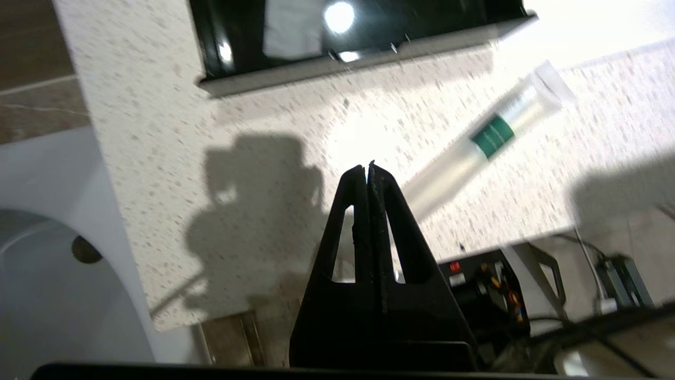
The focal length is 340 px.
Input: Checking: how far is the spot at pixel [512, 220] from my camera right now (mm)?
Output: The depth is 278 mm.
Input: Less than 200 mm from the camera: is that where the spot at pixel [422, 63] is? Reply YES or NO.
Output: NO
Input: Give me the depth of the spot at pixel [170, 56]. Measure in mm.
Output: About 252 mm from the camera.
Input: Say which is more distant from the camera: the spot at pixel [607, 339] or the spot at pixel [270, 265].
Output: The spot at pixel [607, 339] is deeper.
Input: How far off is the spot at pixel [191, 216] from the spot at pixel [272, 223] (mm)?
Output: ~62 mm
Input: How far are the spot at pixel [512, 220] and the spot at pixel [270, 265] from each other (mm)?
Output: ~198 mm
